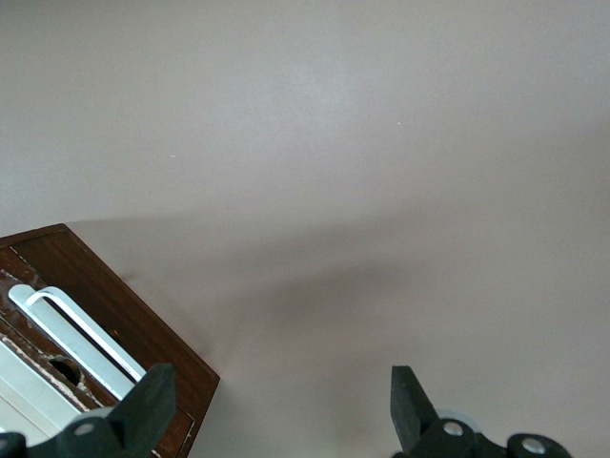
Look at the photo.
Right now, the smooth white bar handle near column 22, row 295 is 16.1 inches from the gripper tips.
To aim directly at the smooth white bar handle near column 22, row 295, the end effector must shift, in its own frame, down.
